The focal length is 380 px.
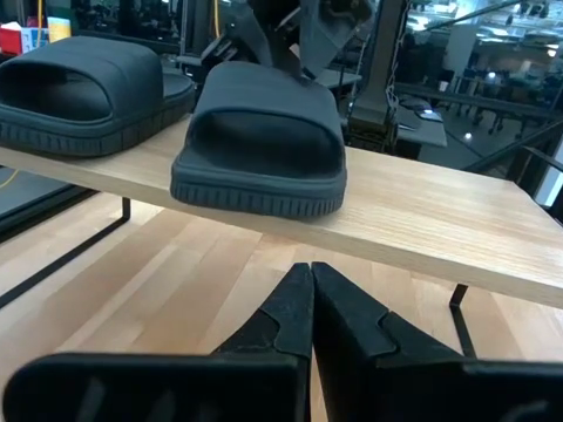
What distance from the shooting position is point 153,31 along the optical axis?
2.911m

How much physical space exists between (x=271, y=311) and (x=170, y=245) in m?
0.424

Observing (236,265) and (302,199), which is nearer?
(302,199)

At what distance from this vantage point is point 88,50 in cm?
25.2

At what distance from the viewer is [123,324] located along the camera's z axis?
325 mm

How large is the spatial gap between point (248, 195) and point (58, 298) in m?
0.255

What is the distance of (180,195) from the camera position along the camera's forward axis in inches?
7.89

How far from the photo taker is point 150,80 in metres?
0.273

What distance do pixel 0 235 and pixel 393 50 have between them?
2.065 feet

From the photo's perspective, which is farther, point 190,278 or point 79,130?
point 190,278

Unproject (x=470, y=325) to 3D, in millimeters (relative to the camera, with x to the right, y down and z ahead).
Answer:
(206, 125, 418)

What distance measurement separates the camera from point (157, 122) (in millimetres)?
292

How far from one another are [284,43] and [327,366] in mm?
285

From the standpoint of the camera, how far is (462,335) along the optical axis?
396 mm

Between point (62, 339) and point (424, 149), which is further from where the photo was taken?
point (424, 149)

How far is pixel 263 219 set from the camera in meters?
0.206

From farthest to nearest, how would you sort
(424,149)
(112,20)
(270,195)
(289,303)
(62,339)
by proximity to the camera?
(112,20), (424,149), (62,339), (270,195), (289,303)

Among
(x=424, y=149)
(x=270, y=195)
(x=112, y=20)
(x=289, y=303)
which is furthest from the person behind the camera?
(x=112, y=20)

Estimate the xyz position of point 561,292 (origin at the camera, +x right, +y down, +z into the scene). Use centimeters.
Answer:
(13.6, 4.0, 18.8)

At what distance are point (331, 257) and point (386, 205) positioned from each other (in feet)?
0.904

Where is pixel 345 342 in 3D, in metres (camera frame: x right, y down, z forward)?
(0.012, 0.025, 0.071)

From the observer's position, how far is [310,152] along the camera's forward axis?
21.0cm

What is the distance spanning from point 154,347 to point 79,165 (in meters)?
0.162
